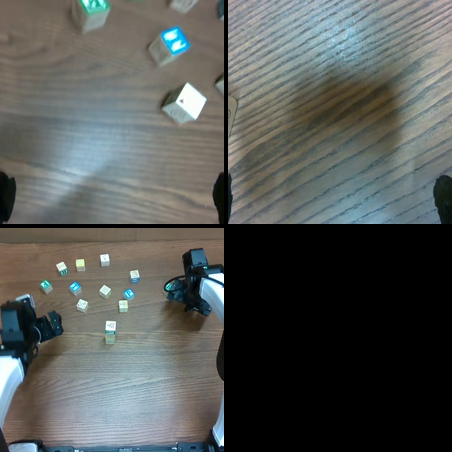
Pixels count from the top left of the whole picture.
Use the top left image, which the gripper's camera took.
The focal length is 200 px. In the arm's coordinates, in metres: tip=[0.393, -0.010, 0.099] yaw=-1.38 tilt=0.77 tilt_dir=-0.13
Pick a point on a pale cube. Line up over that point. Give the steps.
Pale cube: pixel (185, 103)
Going straight down, the gripper lands at: (72, 176)
Error right in the image ≈ 0.112 m
Error up in the image ≈ 0.075 m
Image right, in the arm's axes = (cos(yaw), sin(yaw)) = (cos(-1.38), sin(-1.38)) = (0.190, -0.982)
Image up, in the arm's axes = (-sin(yaw), cos(yaw)) = (0.982, 0.190)
Move = error right × image right + error up × image up = 0.112 × (0.190, -0.982) + 0.075 × (0.982, 0.190) = (0.095, -0.096) m
New position = tip + move = (0.393, -0.010) + (0.095, -0.096) = (0.488, -0.106) m
Length of the move = √(0.095² + (-0.096)²) = 0.135 m
Lined up before moving (within 0.02 m)? 0.135 ≥ 0.02, so no
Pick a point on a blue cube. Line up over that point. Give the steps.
Blue cube: pixel (169, 45)
Going straight down, the gripper lands at: (72, 176)
Error right in the image ≈ 0.098 m
Error up in the image ≈ 0.144 m
Image right, in the arm's axes = (cos(yaw), sin(yaw)) = (cos(-1.38), sin(-1.38)) = (0.190, -0.982)
Image up, in the arm's axes = (-sin(yaw), cos(yaw)) = (0.982, 0.190)
Move = error right × image right + error up × image up = 0.098 × (0.190, -0.982) + 0.144 × (0.982, 0.190) = (0.160, -0.069) m
New position = tip + move = (0.393, -0.010) + (0.160, -0.069) = (0.553, -0.079) m
Length of the move = √(0.160² + (-0.069)²) = 0.174 m
Lined up before moving (within 0.02 m)? 0.174 ≥ 0.02, so no
